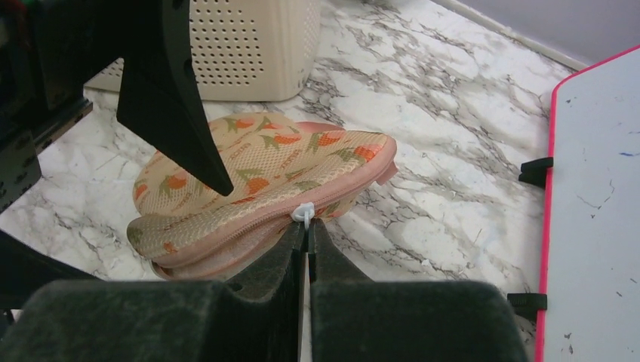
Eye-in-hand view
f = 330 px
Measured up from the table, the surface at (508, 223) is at 0 millimetres.
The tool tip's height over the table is 176 millimetres.
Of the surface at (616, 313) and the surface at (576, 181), the surface at (576, 181) is lower.
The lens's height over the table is 313 millimetres.
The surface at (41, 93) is 232 millimetres above the table.
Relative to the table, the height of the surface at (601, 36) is 36 millimetres.
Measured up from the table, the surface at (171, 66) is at 223 millimetres.
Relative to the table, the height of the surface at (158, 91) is 208 millimetres.
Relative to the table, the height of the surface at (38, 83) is 236 millimetres.
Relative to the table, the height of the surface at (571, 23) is 35 millimetres.
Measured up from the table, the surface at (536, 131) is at 0 millimetres.
